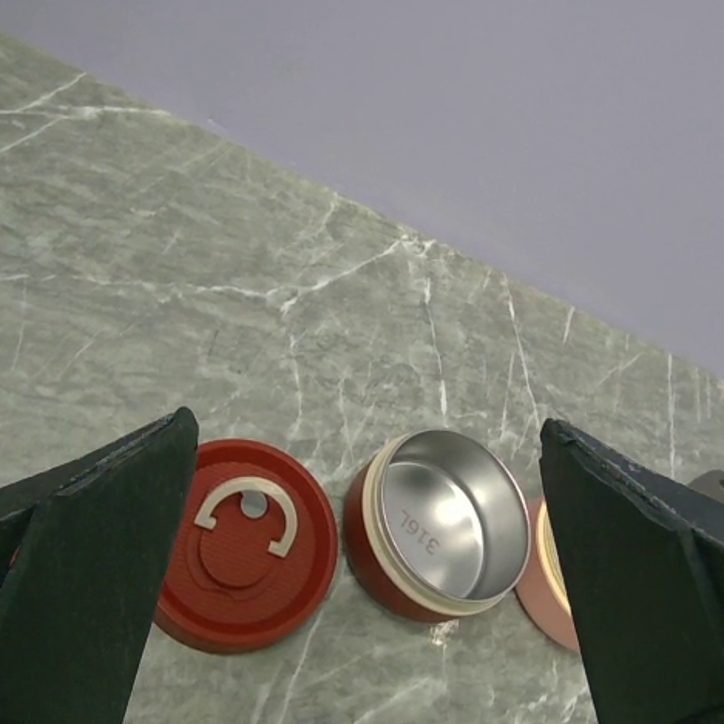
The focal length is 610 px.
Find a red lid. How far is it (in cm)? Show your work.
Position in the image: (253, 562)
Edge pixels: (228, 652), (282, 452)
Size in the image = √((282 − 228)² + (652 − 452)²) = 207 px
True size ≈ 11.4 cm
Distance from the camera = focal length × true size ÷ size in the image = 610 × 11.4 ÷ 207 = 33.6 cm
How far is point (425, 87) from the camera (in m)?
0.494
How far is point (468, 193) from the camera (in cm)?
56.7
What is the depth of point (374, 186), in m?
0.563
